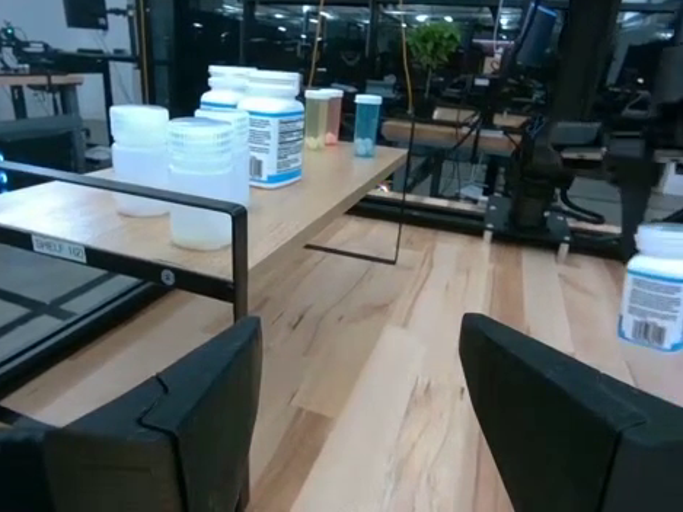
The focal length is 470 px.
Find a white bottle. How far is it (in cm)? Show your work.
Location: (657, 323)
Edge pixels: (654, 347), (673, 224)
Apparent size = √((673 - 654)² + (347 - 224)²) = 124 px
True size ≈ 8.3 cm
Depth = focal length · true size / apparent size = 470 · 8.3 / 124 = 31.5 cm
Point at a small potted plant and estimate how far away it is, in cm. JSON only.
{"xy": [434, 40], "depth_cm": 235.5}
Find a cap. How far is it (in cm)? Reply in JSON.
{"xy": [667, 240], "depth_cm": 30.4}
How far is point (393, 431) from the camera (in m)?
0.33
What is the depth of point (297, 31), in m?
3.87
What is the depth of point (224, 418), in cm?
7.8
